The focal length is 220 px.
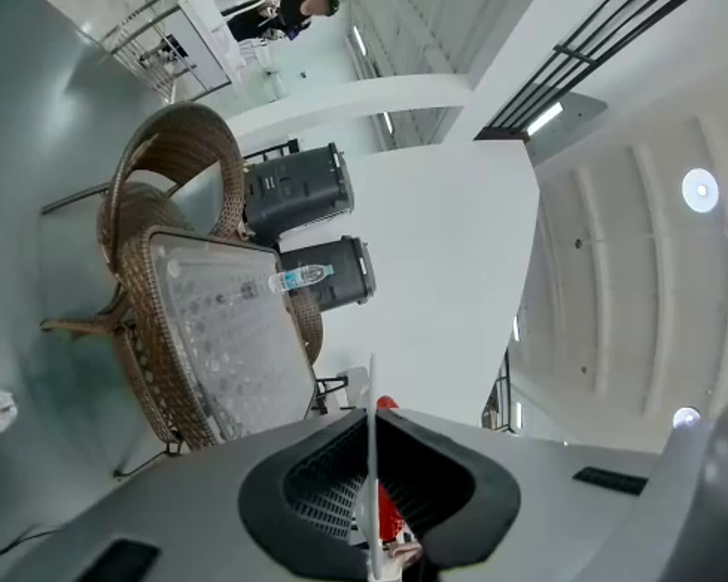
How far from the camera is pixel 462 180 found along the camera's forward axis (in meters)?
2.188

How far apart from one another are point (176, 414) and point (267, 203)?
1.602 metres

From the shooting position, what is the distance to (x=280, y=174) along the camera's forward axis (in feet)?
4.991

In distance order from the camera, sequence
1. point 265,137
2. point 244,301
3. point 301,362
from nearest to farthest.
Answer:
point 244,301
point 301,362
point 265,137

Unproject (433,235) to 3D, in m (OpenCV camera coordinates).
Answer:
(0.720, -0.574, 2.228)

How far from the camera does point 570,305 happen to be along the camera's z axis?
13.002 feet

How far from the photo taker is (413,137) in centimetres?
314.9

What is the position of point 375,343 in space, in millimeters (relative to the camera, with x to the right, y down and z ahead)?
(124, 547, 2303)

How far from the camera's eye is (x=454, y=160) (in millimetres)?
2173

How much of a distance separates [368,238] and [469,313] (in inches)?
53.14

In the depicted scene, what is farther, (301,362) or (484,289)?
(484,289)

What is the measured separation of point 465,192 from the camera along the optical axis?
7.212 feet

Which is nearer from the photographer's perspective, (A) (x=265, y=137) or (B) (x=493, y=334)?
(A) (x=265, y=137)

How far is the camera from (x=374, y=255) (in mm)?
2230

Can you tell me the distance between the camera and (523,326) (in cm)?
546.3

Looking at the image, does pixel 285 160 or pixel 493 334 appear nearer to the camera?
pixel 285 160

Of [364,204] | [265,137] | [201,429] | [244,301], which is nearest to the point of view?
[201,429]

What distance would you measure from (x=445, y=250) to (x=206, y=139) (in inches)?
85.73

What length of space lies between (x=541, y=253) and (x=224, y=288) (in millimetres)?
6214

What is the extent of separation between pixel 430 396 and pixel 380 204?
2202 millimetres

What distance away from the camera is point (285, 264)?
1.613 m

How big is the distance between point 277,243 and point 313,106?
1.262 metres

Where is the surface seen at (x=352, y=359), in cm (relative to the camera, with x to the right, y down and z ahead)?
(-12.8, 72.9, 231.4)
